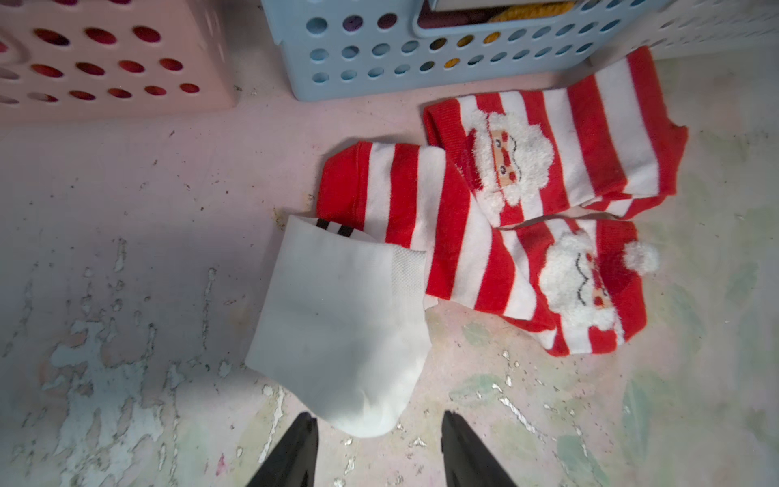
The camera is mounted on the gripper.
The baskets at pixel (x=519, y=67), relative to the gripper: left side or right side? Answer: right
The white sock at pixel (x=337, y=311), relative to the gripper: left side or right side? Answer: left
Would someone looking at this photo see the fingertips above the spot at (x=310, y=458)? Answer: yes
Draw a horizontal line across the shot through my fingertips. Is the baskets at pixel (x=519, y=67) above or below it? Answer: above
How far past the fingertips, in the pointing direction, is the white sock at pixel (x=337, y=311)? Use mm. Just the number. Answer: 47
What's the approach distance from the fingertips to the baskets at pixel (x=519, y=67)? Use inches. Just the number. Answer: 5.2
